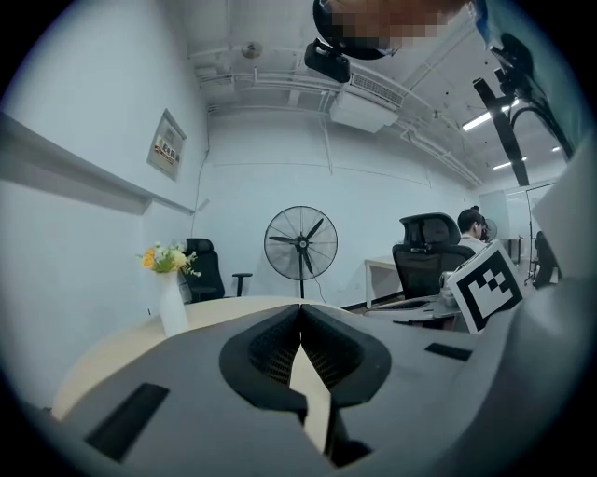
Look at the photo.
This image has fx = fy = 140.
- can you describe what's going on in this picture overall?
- it's a wide fisheye view of a bright office with white walls and exposed ceiling pipes, with a gripper's dark jaws in the foreground. there's a light wooden table, some flowers, a big black fan and office chairs. a dark-haired person is over on the right.
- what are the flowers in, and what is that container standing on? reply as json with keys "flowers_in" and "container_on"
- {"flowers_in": "white vase", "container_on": "light wooden table"}
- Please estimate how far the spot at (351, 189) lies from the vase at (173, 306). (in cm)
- Best guess: 232 cm.
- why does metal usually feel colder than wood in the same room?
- metal conducts heat away from your skin faster than wood does.
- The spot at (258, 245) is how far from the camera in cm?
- 175 cm or so.
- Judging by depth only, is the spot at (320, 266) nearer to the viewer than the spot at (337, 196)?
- yes
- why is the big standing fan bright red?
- the fan isn't red, it's black.
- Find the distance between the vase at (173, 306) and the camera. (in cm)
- Roughly 36 cm from the viewpoint.
